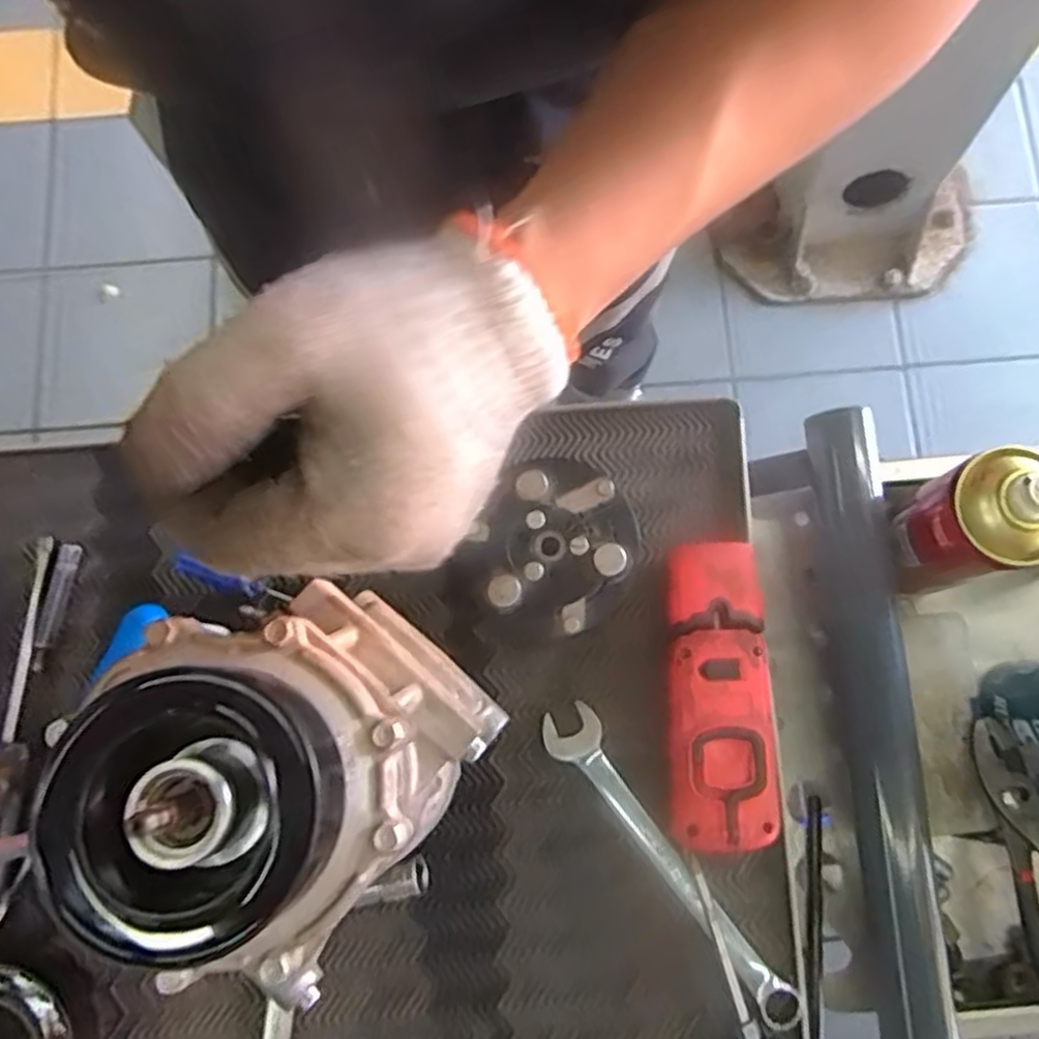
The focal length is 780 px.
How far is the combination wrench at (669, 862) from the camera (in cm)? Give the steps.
Edge pixels: (552, 715), (780, 1031)
Actual size across the line of sight ≈ 21.2 cm
Size in the image = √((780 - 552)² + (1031 - 715)²) = 390 px
Depth = focal length · actual size / size in the image = 780 · 21.2 / 390 = 42.4 cm
